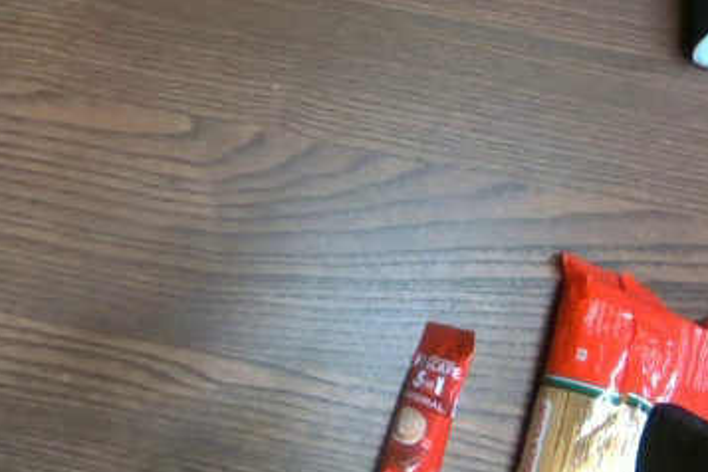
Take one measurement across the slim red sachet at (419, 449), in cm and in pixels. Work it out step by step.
True size ≈ 2.7 cm
Edges: (388, 440), (443, 457)
Apparent size = √((443 − 388)² + (457 − 440)²) = 58 px
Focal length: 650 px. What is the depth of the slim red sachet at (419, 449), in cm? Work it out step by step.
Distance = focal length × true size / apparent size = 650 × 2.7 / 58 = 30.3 cm
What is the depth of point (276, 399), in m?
0.324
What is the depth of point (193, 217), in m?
0.342
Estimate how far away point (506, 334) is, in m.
0.338
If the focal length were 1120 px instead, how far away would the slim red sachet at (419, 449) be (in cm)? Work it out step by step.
Distance = focal length × true size / apparent size = 1120 × 2.7 / 58 = 52.1 cm
